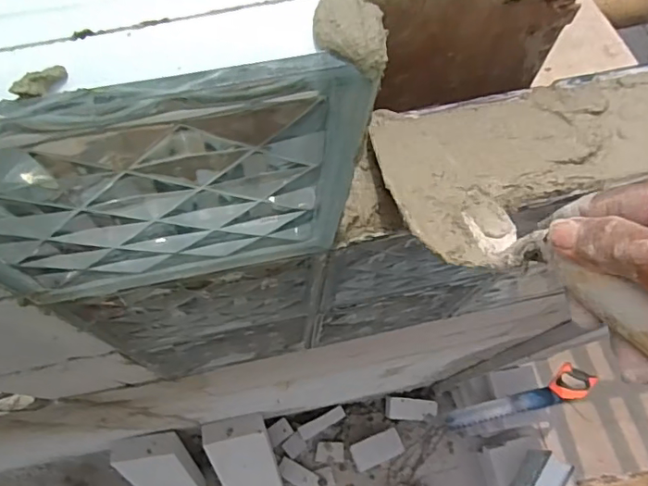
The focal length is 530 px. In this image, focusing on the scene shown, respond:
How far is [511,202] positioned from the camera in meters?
0.37

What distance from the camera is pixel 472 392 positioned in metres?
2.19

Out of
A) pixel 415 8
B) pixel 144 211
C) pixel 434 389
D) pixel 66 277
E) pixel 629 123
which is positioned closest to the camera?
pixel 144 211

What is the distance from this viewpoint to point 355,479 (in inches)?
90.89

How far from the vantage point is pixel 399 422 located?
239.8cm

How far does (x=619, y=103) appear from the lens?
397mm

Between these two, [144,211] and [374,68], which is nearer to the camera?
[374,68]

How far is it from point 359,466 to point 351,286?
6.780 feet

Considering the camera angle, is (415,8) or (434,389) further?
(434,389)

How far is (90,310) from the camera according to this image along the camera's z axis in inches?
14.18

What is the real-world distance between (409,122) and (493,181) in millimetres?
70

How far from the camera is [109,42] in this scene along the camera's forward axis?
0.17m

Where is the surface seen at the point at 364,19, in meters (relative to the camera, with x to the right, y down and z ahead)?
(0.012, -0.071, 0.171)

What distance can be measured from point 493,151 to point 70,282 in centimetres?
28.8

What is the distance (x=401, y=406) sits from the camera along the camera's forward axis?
2.40m

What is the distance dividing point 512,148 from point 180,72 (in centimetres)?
27.2

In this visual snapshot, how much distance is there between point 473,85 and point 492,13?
69 millimetres

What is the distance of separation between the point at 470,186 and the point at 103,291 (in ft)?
0.81

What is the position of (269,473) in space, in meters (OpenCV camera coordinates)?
(-0.225, 0.943, 2.174)

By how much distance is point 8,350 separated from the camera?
1.385ft

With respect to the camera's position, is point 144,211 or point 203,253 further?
point 203,253

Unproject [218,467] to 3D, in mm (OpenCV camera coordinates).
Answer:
(-422, 893, 2109)

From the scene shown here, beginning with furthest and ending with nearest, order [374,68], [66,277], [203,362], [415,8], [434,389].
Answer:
[434,389] → [203,362] → [415,8] → [66,277] → [374,68]
